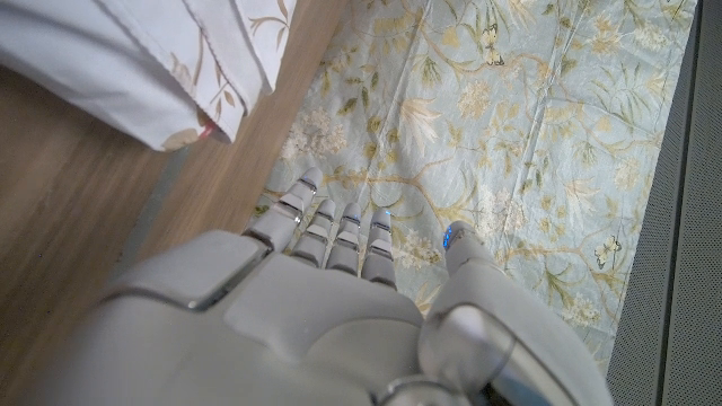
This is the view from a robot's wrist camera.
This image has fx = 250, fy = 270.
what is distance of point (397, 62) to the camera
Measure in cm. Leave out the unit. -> 51
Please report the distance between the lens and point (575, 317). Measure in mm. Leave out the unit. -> 584
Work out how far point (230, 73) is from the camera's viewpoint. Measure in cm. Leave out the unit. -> 16
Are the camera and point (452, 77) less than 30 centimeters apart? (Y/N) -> N
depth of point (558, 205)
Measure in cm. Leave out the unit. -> 59
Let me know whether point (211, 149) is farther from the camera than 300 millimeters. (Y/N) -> N
